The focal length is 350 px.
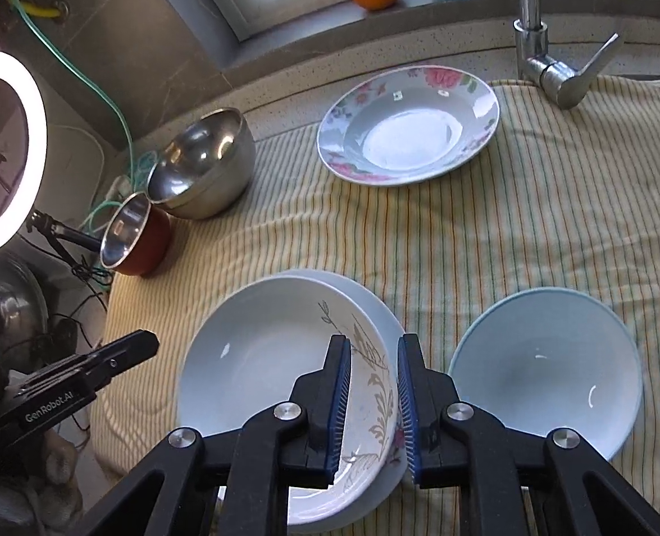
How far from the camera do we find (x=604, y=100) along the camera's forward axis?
247 mm

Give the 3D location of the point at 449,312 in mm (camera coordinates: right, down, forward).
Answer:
(87, 33, 241)

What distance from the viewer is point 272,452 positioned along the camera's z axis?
0.217 feet

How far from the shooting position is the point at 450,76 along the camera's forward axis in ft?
1.024

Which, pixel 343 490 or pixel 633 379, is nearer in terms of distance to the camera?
pixel 633 379

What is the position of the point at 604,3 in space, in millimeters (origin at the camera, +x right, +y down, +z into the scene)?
(378, -383, 264)

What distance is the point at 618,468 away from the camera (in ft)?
0.462

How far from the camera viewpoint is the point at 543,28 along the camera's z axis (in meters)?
0.235

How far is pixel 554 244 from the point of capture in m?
0.222

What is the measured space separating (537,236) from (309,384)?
220 millimetres

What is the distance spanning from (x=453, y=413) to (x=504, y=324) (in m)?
0.121

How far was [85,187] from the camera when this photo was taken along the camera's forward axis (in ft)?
1.939

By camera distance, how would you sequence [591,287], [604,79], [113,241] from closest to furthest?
1. [591,287]
2. [604,79]
3. [113,241]

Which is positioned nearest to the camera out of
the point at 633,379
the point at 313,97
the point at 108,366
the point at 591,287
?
the point at 633,379

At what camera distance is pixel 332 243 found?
308 millimetres

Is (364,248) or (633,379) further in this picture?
(364,248)

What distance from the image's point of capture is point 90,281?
1.843 ft

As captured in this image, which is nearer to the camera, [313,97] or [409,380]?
[409,380]

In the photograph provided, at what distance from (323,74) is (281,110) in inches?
3.44

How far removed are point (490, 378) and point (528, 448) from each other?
0.412ft

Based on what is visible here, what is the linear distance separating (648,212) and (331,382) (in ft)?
0.945

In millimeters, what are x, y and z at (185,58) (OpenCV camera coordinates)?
(-252, -340, 465)

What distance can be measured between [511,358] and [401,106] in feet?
0.934
